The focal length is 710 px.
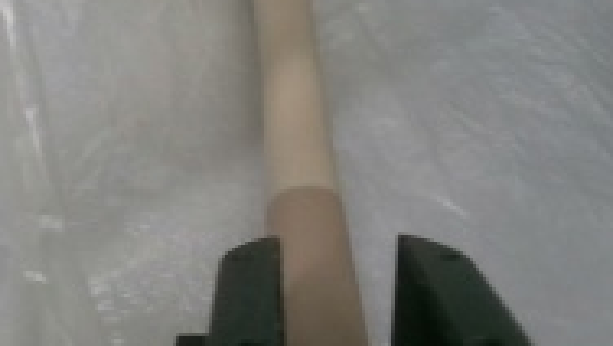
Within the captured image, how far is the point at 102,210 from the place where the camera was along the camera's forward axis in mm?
145

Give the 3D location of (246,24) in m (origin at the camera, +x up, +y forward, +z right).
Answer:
(0.038, 0.189, -0.016)

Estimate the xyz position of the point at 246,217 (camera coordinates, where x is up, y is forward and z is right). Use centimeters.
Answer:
(-0.9, 14.5, -1.3)

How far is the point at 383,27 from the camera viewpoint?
19.9 centimetres

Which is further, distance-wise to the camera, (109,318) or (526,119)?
(526,119)

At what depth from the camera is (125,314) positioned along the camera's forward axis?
12.9 cm

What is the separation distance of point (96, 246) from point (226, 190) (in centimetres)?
3.0

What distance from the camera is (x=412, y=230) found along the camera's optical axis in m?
0.15

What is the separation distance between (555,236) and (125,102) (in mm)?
102

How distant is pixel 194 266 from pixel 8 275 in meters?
0.04

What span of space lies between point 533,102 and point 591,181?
2.7cm

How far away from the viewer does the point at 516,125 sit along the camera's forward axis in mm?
182

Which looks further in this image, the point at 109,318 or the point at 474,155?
the point at 474,155

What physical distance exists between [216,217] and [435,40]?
3.44 inches

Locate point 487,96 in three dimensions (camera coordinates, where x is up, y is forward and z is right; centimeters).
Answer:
(1.9, 18.8, 4.6)

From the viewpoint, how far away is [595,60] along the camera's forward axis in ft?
0.67

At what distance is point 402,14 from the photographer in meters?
0.20

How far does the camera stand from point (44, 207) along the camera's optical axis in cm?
14.1

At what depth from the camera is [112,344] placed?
4.90 inches

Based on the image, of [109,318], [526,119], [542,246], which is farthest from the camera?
[526,119]

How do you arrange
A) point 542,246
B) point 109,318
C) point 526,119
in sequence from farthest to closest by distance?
1. point 526,119
2. point 542,246
3. point 109,318

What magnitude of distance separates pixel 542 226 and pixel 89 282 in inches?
3.93

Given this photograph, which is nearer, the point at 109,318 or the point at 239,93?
the point at 109,318
